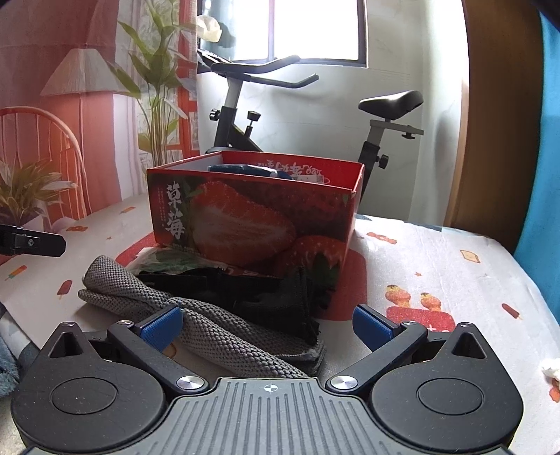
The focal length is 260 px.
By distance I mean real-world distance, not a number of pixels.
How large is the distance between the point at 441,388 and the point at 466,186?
0.672 metres

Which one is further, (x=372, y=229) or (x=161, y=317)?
(x=372, y=229)

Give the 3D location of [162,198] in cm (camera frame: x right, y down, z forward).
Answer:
(-16.1, -6.9, 36.8)

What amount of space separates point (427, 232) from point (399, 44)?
983 millimetres

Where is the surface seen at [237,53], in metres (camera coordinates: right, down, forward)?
(-0.185, -1.133, 1.239)

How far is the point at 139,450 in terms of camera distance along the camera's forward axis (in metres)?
0.035

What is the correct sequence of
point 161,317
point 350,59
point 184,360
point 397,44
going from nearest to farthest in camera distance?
point 161,317
point 184,360
point 397,44
point 350,59

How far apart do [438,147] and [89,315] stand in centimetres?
102.4

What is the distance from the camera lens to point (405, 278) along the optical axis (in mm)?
336

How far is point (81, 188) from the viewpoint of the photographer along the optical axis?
51.4cm

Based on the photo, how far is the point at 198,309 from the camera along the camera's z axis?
0.749 feet

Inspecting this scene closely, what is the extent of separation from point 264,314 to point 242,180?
0.161 meters

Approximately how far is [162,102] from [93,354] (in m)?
0.856

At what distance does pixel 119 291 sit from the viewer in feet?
0.807

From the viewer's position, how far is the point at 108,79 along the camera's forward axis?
482 mm

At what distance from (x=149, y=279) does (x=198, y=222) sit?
0.383 ft

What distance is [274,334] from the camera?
0.218 metres

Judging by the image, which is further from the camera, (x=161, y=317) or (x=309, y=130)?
(x=309, y=130)

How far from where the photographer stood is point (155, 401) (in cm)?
5.0

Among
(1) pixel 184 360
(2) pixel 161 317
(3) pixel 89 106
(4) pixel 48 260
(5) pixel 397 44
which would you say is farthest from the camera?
(5) pixel 397 44

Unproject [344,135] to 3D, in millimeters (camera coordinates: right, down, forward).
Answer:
(352, -505, 1110)

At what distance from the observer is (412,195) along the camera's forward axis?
43.91 inches

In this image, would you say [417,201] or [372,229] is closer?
[372,229]
